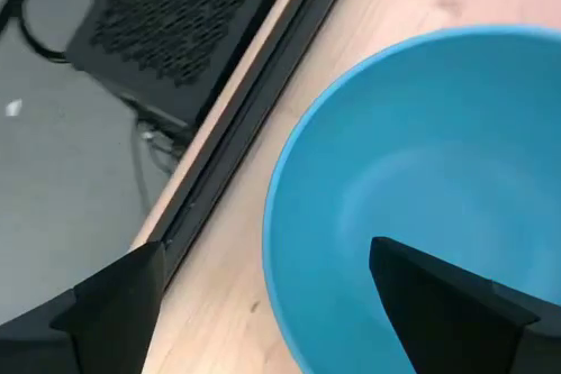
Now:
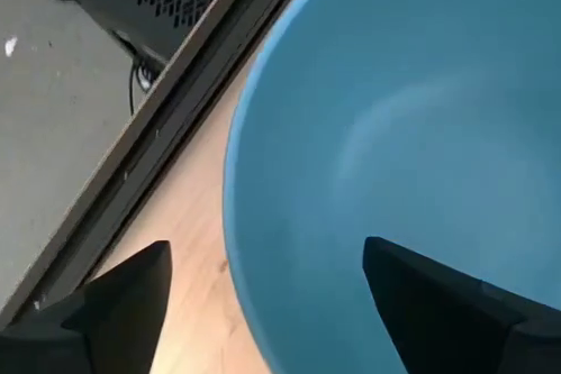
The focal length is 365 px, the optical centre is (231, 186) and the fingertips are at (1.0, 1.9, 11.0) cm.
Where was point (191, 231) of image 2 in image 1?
[225, 282]
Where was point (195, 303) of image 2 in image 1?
[234, 340]
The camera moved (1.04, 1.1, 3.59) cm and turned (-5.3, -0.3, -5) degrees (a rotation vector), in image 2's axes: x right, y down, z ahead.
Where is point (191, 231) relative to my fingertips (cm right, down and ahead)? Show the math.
Same point in image 1: (225, 282)
Lens distortion: small
Corrected for the turn = (225, 282) rotated by (5.3, 0.3, 5) degrees = (220, 246)
Disparity in x = 220 − 191 = 29 px
Pixels from centre = 220 − 231 = -11 px
Depth = (focal length × move right − pixels from centre × move ahead) / disparity = (365 × 1.04 − (-11) × 3.59) / 29 = (379.6 − (-39.49)) / 29 = 419.09 / 29 = 14.5 cm
Right of the camera = (x − centre x) × depth / focal length = (191 − 231) × 14.5 / 365 = -1.6 cm
Down from the camera = (y − centre y) × depth / focal length = (231 − 186) × 14.5 / 365 = 1.8 cm
Offset = (right, down, depth) − fingertips = (-1.6, 1.8, 14.5) − (1.0, 1.9, 11.0) = (-2.6, -0.1, 3.5) cm
If I closed now, would that point be between the fingertips? no
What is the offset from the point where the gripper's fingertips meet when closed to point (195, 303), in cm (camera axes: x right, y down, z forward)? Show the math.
Same point in image 1: (234, 340)
Lens distortion: small
Corrected for the turn = (234, 340) rotated by (5.3, 0.3, 5) degrees = (224, 301)
Disparity in x = 224 − 195 = 29 px
Pixels from centre = 224 − 231 = -7 px
Depth = (focal length × move right − pixels from centre × move ahead) / disparity = (365 × 1.04 − (-7) × 3.59) / 29 = (379.6 − (-25.13)) / 29 = 404.73 / 29 = 14.0 cm
Right of the camera = (x − centre x) × depth / focal length = (195 − 231) × 14.0 / 365 = -1.4 cm
Down from the camera = (y − centre y) × depth / focal length = (303 − 186) × 14.0 / 365 = 4.5 cm
Offset = (right, down, depth) − fingertips = (-1.4, 4.5, 14.0) − (1.0, 1.9, 11.0) = (-2.4, 2.6, 3.0) cm
If I closed now, would that point be between the fingertips? no
